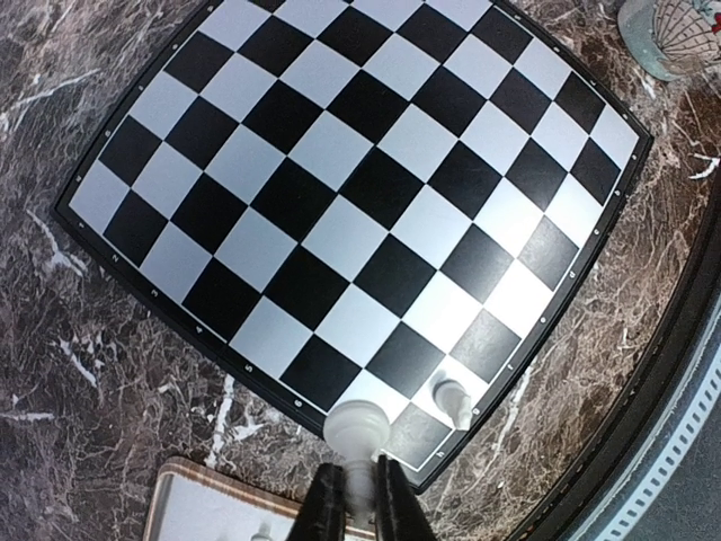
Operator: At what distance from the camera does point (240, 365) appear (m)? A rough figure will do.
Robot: About 0.19 m
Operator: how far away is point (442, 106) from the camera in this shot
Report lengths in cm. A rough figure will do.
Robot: About 19 cm
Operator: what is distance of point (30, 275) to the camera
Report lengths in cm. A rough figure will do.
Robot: About 20 cm
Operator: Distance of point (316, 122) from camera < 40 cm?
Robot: Yes
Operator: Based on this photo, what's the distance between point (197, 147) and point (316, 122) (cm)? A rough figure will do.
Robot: About 6 cm
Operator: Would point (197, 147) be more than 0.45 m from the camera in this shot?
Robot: No
